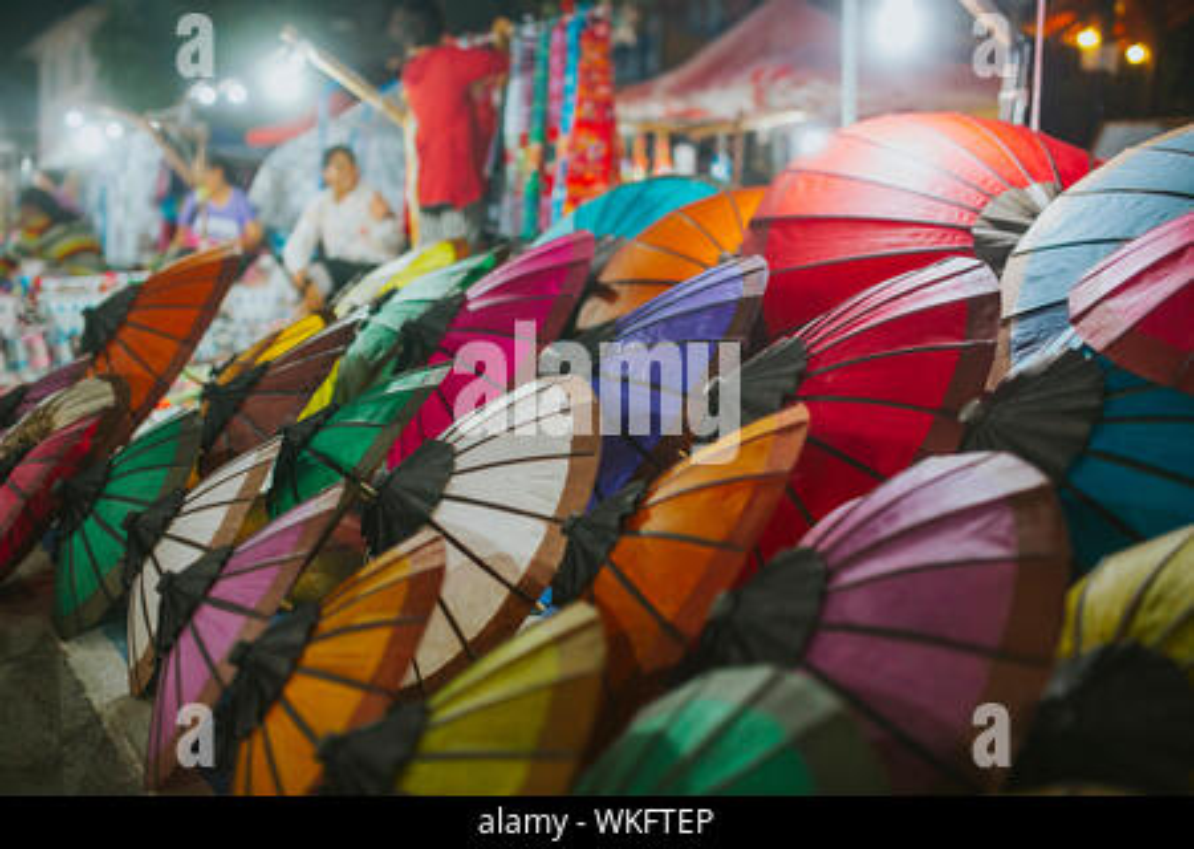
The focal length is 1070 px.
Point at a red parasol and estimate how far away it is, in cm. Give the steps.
Pixel: (900, 205)
Edge pixels: (744, 250), (1073, 147)
Size in the image = √((1073 - 744)² + (250 - 147)²) = 345 px
Physical size ≈ 82.1 cm
Distance from the camera = focal length · physical size / size in the image = 1070 · 82.1 / 345 = 254.6 cm
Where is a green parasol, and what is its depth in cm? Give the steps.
Pixel: (741, 741)
Edge pixels: (582, 778), (861, 733)
Size in the image = √((861 - 582)² + (778 - 733)²) = 283 px
Physical size ≈ 39.3 cm
Distance from the camera = focal length · physical size / size in the image = 1070 · 39.3 / 283 = 148.6 cm
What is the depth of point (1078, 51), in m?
3.26
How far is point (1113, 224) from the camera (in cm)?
213.4
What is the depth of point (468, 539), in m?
2.03
